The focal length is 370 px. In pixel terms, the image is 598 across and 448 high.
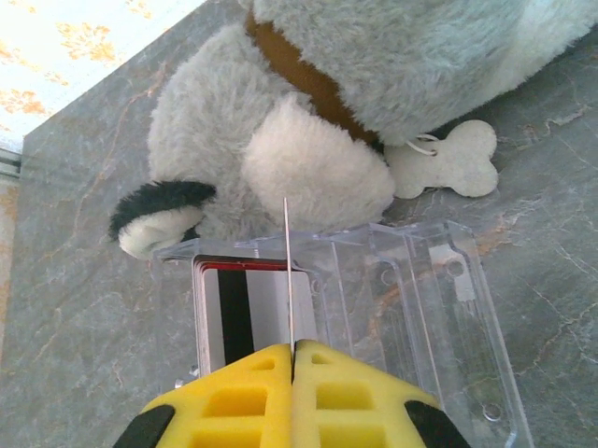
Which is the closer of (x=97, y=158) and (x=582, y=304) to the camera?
(x=582, y=304)

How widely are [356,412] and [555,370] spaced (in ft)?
0.43

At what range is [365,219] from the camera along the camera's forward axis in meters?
0.16

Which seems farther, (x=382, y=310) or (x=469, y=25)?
(x=382, y=310)

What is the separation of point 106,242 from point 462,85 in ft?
1.05

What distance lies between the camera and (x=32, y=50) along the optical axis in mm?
357

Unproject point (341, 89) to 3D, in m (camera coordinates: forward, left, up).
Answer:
(0.133, -0.017, 0.049)

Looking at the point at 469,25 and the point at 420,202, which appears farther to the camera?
the point at 420,202

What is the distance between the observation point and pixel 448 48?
0.391 feet

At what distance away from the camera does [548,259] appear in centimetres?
15.3

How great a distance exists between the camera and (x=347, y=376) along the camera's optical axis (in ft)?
0.23

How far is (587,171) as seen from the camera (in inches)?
5.92

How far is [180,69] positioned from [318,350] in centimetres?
12.6

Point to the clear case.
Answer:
(411, 300)

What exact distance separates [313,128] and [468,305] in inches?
4.21

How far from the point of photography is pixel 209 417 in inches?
2.38

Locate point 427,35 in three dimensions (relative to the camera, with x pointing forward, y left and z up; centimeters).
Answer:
(11.5, -4.2, 6.0)

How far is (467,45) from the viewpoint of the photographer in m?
0.12
